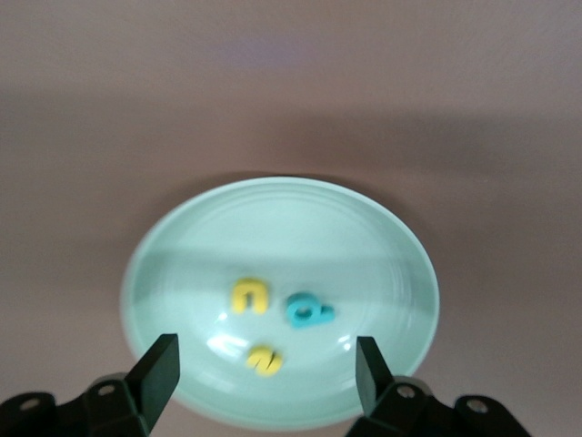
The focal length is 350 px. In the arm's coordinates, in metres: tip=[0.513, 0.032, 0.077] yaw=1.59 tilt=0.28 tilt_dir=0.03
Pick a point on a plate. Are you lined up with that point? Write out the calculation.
Plate: pixel (267, 272)
Going straight down, the gripper lands at: (275, 266)
Gap right in the picture ~ -0.005 m
Gap up in the picture ~ -0.005 m
Picture right, in the arm's axes = (cos(yaw), sin(yaw)) = (cos(1.59), sin(1.59)) = (-0.019, 1.000)
Picture up, in the arm's axes = (-sin(yaw), cos(yaw)) = (-1.000, -0.019)
Move = gap right * picture right + gap up * picture up = -0.005 * (-0.019, 1.000) + (-0.005) * (-1.000, -0.019) = (0.005, -0.005) m
Goal = tip + move = (0.513, 0.032) + (0.005, -0.005) = (0.518, 0.027) m
Distance to move = sqrt(0.005**2 + (-0.005)**2) = 0.007 m
Lined up (within 0.02 m)? 0.007 < 0.02, so yes
